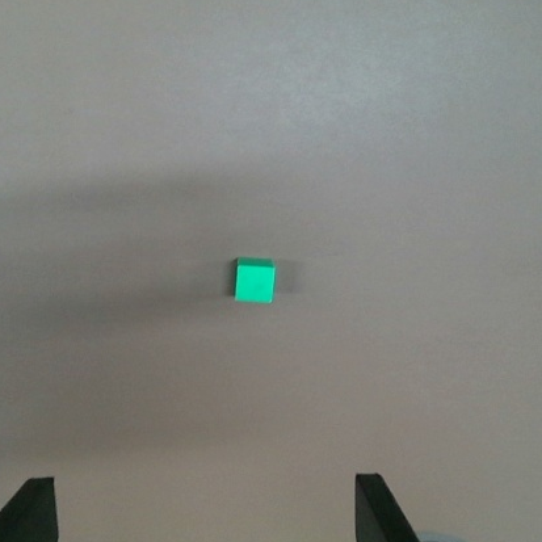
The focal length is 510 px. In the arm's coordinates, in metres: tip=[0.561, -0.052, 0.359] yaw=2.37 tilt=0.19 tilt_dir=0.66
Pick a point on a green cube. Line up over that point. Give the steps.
Green cube: at (256, 272)
Spot straight below the gripper: (235, 250)
Offset right in the picture ≈ 0.021 m
Offset up in the picture ≈ -0.014 m
Picture right, in the arm's axes = (cos(yaw), sin(yaw)) = (cos(2.37), sin(2.37)) = (-0.717, 0.697)
Picture up, in the arm's axes = (-sin(yaw), cos(yaw)) = (-0.697, -0.717)
Move = offset right × picture right + offset up × picture up = 0.021 × (-0.717, 0.697) + (-0.014) × (-0.697, -0.717) = (-0.005, 0.025) m
Goal = tip + move = (0.561, -0.052) + (-0.005, 0.025) = (0.556, -0.027) m
Distance to move = √((-0.005)² + 0.025²) = 0.025 m
Already lined up (within 0.02 m)? 0.025 ≥ 0.02, so no
